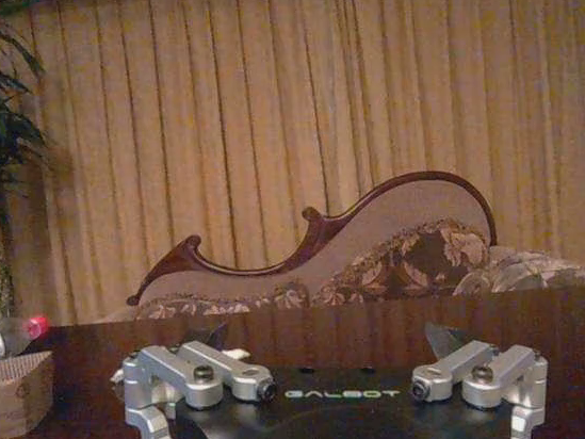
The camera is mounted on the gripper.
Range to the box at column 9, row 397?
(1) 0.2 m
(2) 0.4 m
2

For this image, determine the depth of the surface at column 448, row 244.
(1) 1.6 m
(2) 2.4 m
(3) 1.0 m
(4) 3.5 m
1

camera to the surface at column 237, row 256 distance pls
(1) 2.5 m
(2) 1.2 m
1

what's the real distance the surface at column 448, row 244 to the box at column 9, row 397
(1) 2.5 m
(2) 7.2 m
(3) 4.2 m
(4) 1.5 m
4

